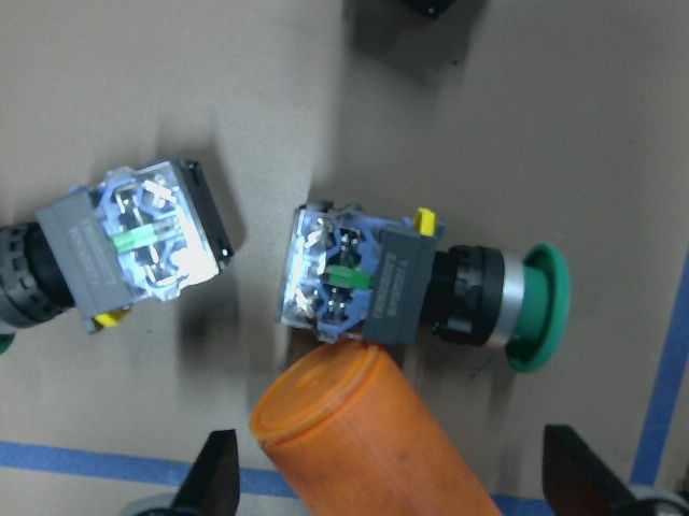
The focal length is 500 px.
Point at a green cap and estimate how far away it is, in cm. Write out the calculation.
Position in the image: (544, 314)
Endpoints: (529, 371), (555, 247)
Apparent size = √((555 − 529)² + (371 − 247)²) = 127 px
Physical size ≈ 3.7 cm
Distance = focal length × physical size / apparent size = 500 × 3.7 / 127 = 14.6 cm
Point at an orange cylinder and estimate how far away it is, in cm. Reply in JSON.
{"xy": [348, 430], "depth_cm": 13.1}
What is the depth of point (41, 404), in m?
0.171
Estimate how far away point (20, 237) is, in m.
0.134
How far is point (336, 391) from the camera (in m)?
0.133
